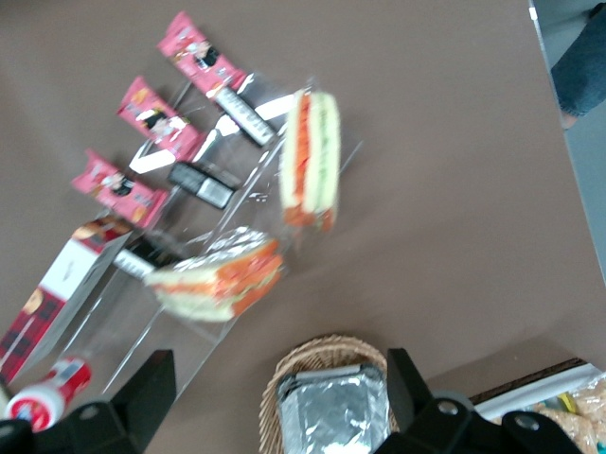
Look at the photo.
- Any wedge in view? Return JSON.
- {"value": true}
- If I drew a straight line from the spot at x=503, y=302 to the spot at x=63, y=104, how long would it be? Give it in cm. Return JSON.
- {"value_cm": 74.4}
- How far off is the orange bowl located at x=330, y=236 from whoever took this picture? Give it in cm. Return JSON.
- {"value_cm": null}
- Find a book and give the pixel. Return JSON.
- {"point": null}
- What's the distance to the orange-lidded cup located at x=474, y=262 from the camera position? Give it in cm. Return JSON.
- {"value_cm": null}
